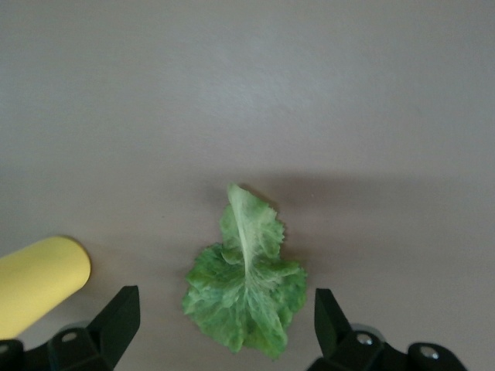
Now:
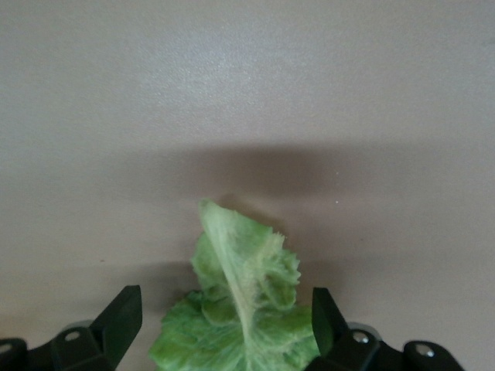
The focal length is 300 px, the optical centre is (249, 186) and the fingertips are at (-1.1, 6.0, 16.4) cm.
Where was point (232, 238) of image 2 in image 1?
[244, 207]
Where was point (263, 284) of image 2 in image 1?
[260, 239]
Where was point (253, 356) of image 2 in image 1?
[249, 285]
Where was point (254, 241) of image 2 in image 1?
[257, 210]
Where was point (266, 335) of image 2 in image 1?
[259, 271]
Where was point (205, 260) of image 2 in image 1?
[227, 222]
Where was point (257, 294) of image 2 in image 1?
[256, 245]
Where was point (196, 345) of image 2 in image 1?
[214, 276]
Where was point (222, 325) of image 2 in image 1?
[232, 263]
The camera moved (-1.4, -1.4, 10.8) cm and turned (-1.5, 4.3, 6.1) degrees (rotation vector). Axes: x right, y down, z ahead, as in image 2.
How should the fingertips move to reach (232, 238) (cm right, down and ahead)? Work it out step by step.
In image 1: (244, 207)
Lens distortion: small
With the camera's turn undone = (244, 207) rotated by (1.5, -4.3, -6.1) degrees = (223, 201)
Parallax in y = 201 - 238 = -37 px
Pixels from centre = 201 - 186 = 15 px
Depth = (focal length * move down - pixels from centre * move ahead) / parallax = (300 * (-1.4) - 15 * 10.8) / (-37) = (-420 - 162) / (-37) = -582 / (-37) = 15.7 cm
Right of the camera = (x - centre x) * depth / focal length = (232 - 249) * 15.7 / 300 = -0.9 cm
Down from the camera = (y - centre y) * depth / focal length = (238 - 186) * 15.7 / 300 = 2.7 cm
From the fingertips = (right, down, depth) - fingertips = (-0.9, 2.7, 15.7) - (-1.1, 6.0, 16.4) = (0.2, -3.3, -0.7) cm
Would closing now pinch that exact spot? no
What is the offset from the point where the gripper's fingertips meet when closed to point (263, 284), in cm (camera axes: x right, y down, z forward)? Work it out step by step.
In image 1: (260, 239)
Lens distortion: small
With the camera's turn undone = (260, 239) rotated by (1.5, -4.3, -6.1) degrees = (243, 231)
Parallax in y = 231 - 284 = -53 px
Pixels from centre = 231 - 186 = 45 px
Depth = (focal length * move down - pixels from centre * move ahead) / parallax = (300 * (-1.4) - 45 * 10.8) / (-53) = (-420 - 486) / (-53) = -906 / (-53) = 17.1 cm
Right of the camera = (x - centre x) * depth / focal length = (263 - 249) * 17.1 / 300 = 0.8 cm
Down from the camera = (y - centre y) * depth / focal length = (284 - 186) * 17.1 / 300 = 5.6 cm
From the fingertips = (right, down, depth) - fingertips = (0.8, 5.6, 17.1) - (-1.1, 6.0, 16.4) = (1.9, -0.4, 0.7) cm
Would closing now pinch that exact spot? maybe
